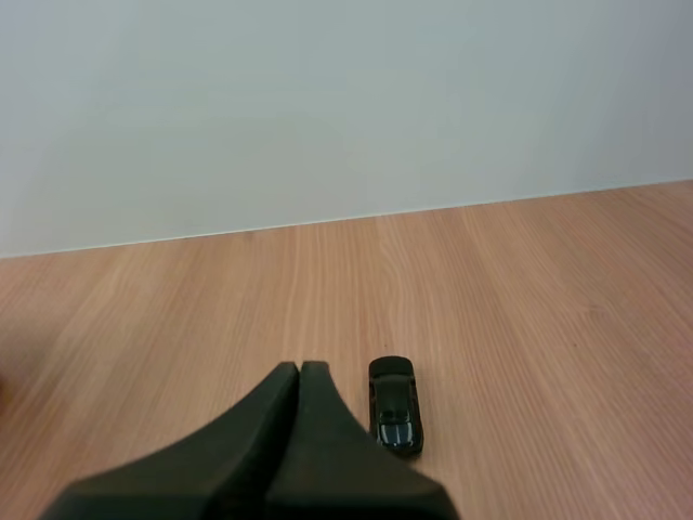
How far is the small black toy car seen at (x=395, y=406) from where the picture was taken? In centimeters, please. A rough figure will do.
23 centimeters or so.

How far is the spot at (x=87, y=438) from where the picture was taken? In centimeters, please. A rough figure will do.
26 centimeters or so.

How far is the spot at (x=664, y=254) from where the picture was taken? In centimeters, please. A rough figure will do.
33 centimeters or so.

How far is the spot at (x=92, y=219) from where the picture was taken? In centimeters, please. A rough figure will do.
43 centimeters or so.

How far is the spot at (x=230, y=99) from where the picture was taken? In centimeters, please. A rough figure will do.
36 centimeters or so.

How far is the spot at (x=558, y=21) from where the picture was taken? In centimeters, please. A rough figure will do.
33 centimeters or so.

